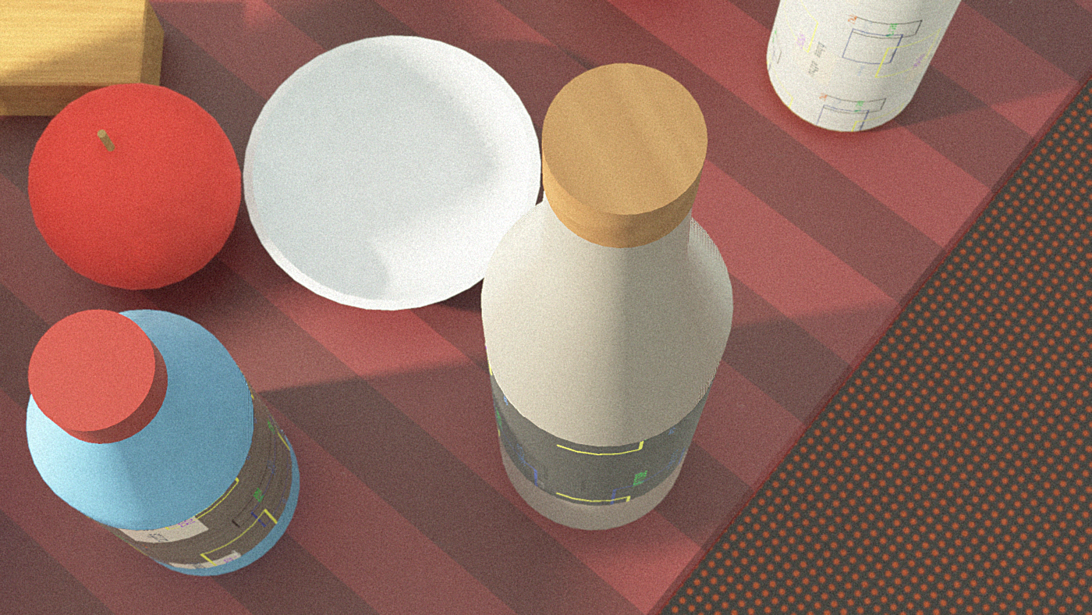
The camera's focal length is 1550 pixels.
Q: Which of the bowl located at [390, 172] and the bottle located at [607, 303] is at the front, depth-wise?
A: Pretty sure it's the bottle.
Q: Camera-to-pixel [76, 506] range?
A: That's 398 millimetres.
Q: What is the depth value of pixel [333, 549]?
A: That's 489 millimetres.
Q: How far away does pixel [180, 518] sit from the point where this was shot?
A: That's 408 millimetres.
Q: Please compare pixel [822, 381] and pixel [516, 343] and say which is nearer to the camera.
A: Pixel [516, 343], it seems.
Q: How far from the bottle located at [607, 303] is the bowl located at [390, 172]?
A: About 218 millimetres, straight-line.
